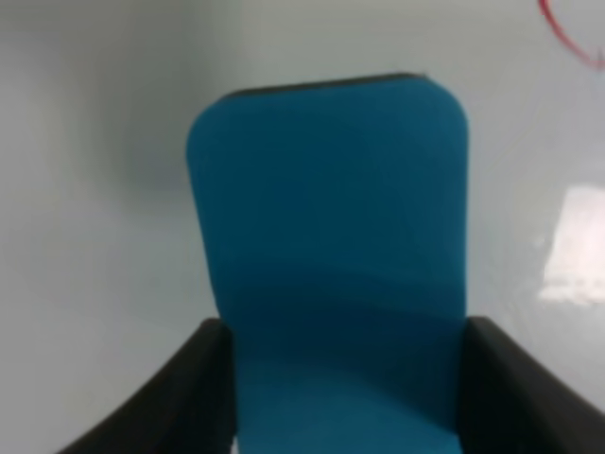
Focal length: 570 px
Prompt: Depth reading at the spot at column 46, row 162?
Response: 22.8 centimetres

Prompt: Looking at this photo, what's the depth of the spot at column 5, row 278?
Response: 23.9 centimetres

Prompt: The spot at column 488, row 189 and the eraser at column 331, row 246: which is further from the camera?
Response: the spot at column 488, row 189

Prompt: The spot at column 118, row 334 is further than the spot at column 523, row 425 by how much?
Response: 16.2 centimetres

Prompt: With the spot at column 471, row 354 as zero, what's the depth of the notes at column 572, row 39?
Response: 10.2 centimetres

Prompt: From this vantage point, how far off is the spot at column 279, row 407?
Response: 12.5 centimetres

